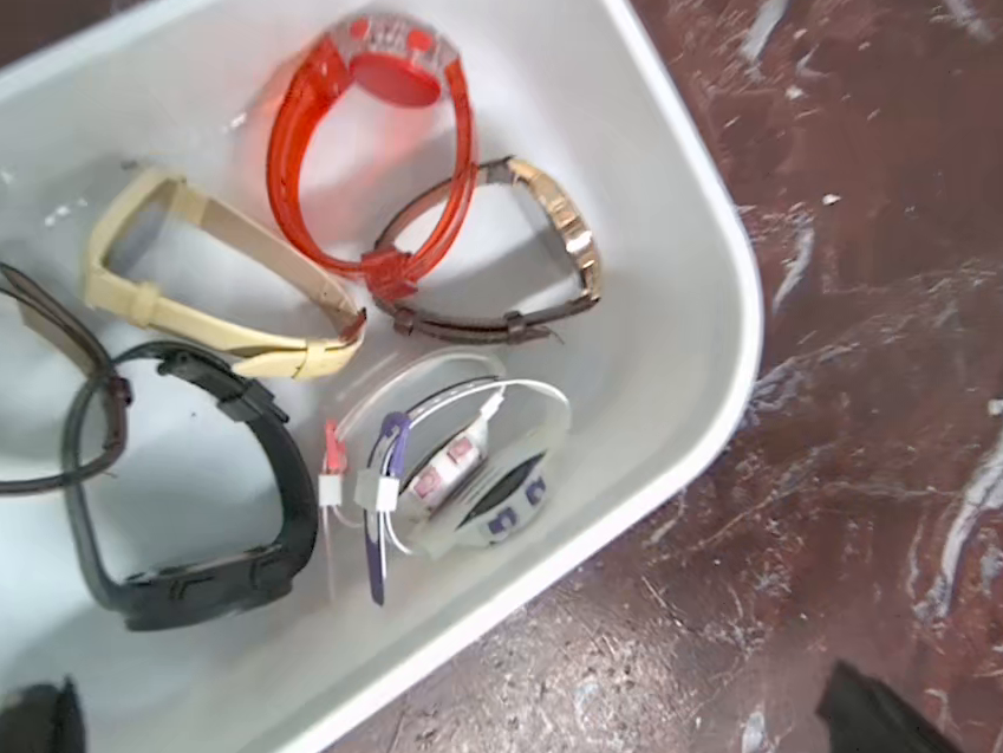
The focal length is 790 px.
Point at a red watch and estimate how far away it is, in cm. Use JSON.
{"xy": [384, 53], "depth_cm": 23.2}
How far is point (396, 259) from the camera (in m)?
0.221
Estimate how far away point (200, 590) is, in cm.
19.6
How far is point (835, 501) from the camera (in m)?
0.289
